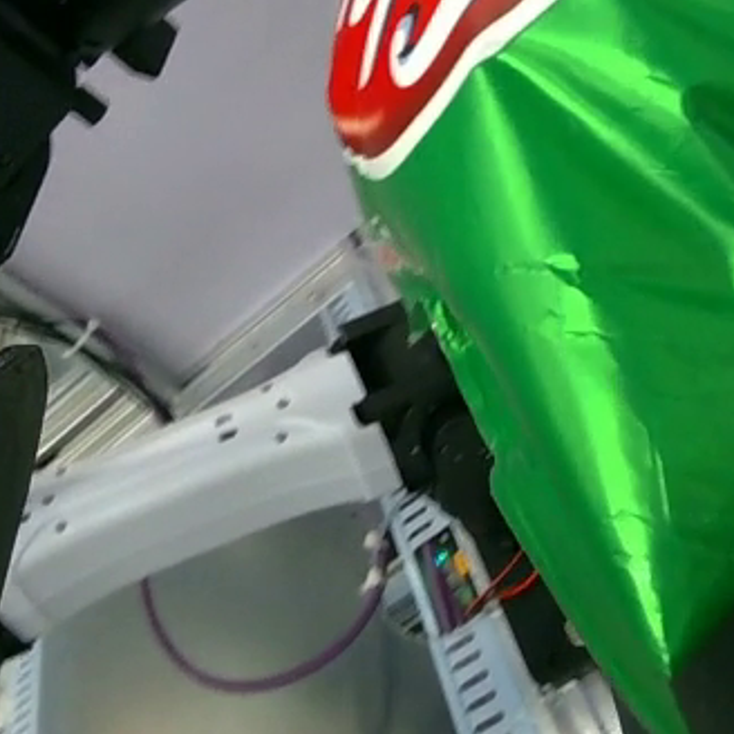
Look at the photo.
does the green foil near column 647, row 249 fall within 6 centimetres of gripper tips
nope
